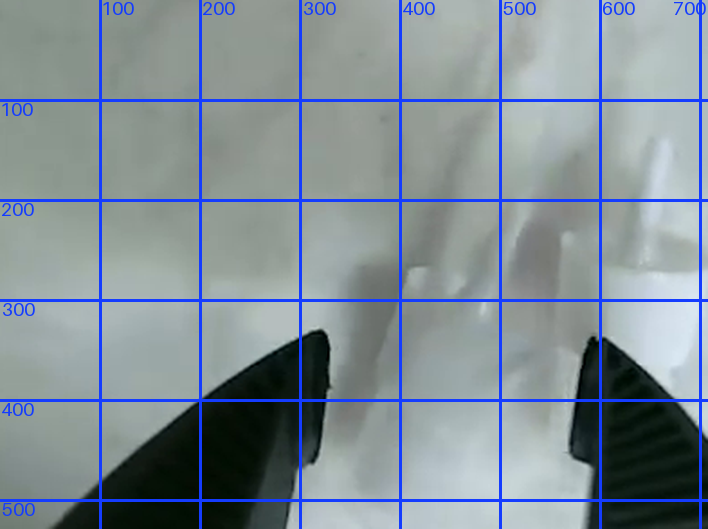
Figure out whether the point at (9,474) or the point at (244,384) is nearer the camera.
point at (244,384)
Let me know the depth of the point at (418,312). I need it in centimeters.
14.7
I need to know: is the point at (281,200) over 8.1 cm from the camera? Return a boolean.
True
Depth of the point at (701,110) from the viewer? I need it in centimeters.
13.7
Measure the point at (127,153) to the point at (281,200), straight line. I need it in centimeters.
2.7
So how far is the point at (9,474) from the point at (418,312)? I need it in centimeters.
8.2
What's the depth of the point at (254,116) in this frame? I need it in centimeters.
13.8
